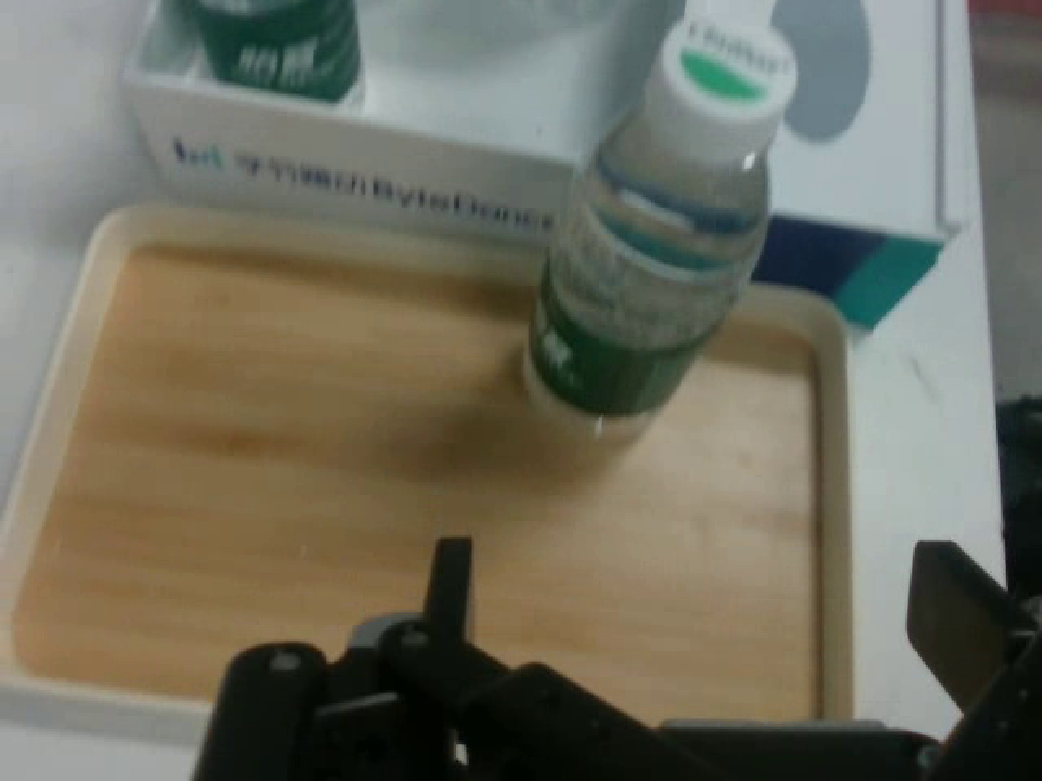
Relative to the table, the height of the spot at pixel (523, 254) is 0.6 inches.
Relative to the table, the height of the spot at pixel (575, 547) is 0.0 inches.
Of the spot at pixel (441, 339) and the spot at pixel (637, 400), the spot at pixel (441, 339) is lower.
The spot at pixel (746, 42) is 7.5 inches above the table.
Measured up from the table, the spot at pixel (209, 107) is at 2.8 inches.
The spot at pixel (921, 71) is 2.9 inches above the table.
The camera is 14.4 inches above the table.
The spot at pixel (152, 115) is 2.3 inches above the table.
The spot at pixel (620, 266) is 5.2 inches above the table.
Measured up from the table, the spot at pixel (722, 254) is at 5.5 inches.
